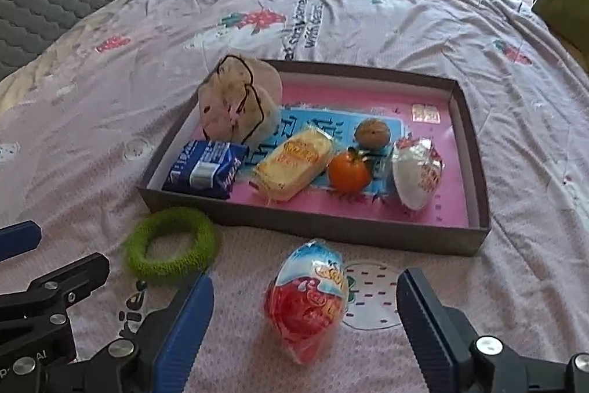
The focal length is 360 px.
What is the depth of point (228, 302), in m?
0.24
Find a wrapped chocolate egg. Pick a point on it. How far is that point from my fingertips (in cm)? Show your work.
Where the fingertips would meet: at (310, 281), depth: about 12.9 cm
Wrapped chocolate egg: at (308, 304), depth: about 18.9 cm
Forward = object depth - fingertip depth = 18.9 - 12.9 = 6.0 cm
Right of the fingertips: about -0.1 cm
Down from the fingertips: about 3.0 cm
Distance = sqrt(forward^2 + right^2 + down^2) = sqrt(6.0^2 + (-0.1)^2 + 3.0^2) = 6.7 cm
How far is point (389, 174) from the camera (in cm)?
29.0
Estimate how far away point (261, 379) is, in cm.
19.8
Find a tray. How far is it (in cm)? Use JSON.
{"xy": [311, 222], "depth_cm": 27.1}
